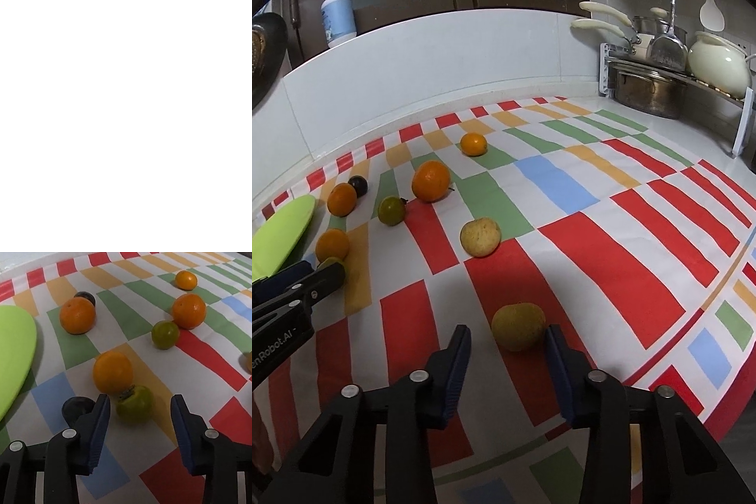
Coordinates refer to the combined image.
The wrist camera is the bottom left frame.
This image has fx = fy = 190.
Question: Camera-to-orange seen at (113, 372) range in inches?
Answer: around 5.3 inches

Question: I'm curious how wide the calyx-topped green fruit seen at (135, 403) is. Measure in inches.
Answer: around 1.0 inches

Question: At what distance from the camera does the dark plum seen at (77, 408) appear in inches?
Answer: around 4.6 inches

Question: What's the distance between the striped cloth seen at (233, 418) and the orange seen at (113, 372) in inches?
Answer: around 4.2 inches

